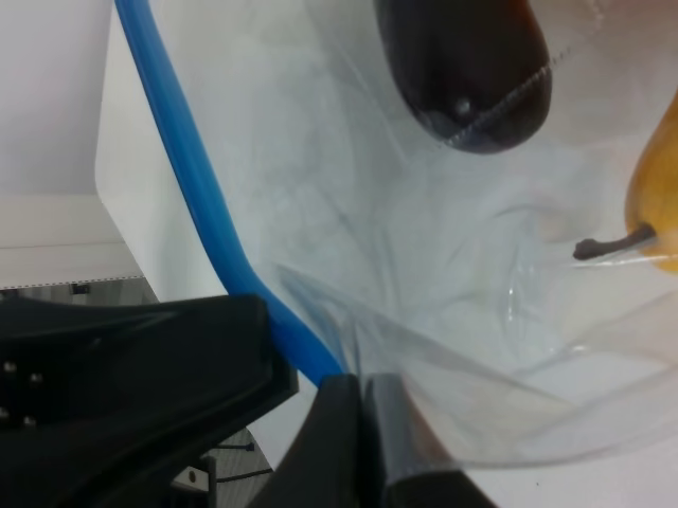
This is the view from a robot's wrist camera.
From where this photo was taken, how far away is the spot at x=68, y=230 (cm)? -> It's 143.3 centimetres away.
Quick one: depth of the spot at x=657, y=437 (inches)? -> 9.5 inches from the camera.
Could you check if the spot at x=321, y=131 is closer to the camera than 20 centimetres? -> no
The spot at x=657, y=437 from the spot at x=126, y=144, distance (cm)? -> Approximately 60.4 centimetres.
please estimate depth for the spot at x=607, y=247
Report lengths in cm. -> About 26.5 centimetres.
